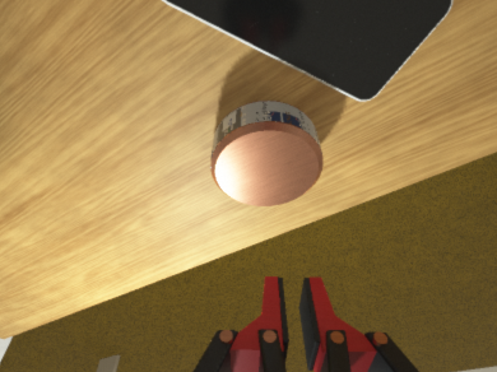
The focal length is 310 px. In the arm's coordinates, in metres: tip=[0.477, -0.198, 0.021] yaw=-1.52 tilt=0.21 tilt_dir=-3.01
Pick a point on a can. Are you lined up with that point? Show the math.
Can: at (265, 153)
Going straight down, the gripper lands at: (275, 142)
Gap right in the picture ≈ -0.007 m
Gap up in the picture ≈ -0.010 m
Picture right, in the arm's axes = (cos(yaw), sin(yaw)) = (cos(-1.52), sin(-1.52)) = (0.051, -0.999)
Picture up, in the arm's axes = (-sin(yaw), cos(yaw)) = (0.999, 0.051)
Move = gap right × picture right + gap up × picture up = -0.007 × (0.051, -0.999) + (-0.010) × (0.999, 0.051) = (-0.010, 0.006) m
Goal = tip + move = (0.477, -0.198) + (-0.010, 0.006) = (0.467, -0.192) m
Distance to move = √((-0.010)² + 0.006²) = 0.012 m
Lined up (within 0.02 m)? 0.012 < 0.02, so yes
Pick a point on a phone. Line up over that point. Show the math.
Phone: at (312, 8)
Going straight down, the gripper lands at: (275, 142)
Gap right in the picture ≈ 0.018 m
Gap up in the picture ≈ 0.074 m
Picture right, in the arm's axes = (cos(yaw), sin(yaw)) = (cos(-1.52), sin(-1.52)) = (0.051, -0.999)
Picture up, in the arm's axes = (-sin(yaw), cos(yaw)) = (0.999, 0.051)
Move = gap right × picture right + gap up × picture up = 0.018 × (0.051, -0.999) + 0.074 × (0.999, 0.051) = (0.075, -0.014) m
Goal = tip + move = (0.477, -0.198) + (0.075, -0.014) = (0.552, -0.212) m
Distance to move = √(0.075² + (-0.014)²) = 0.076 m
Lined up to begin with (within 0.02 m)? 0.076 ≥ 0.02, so no
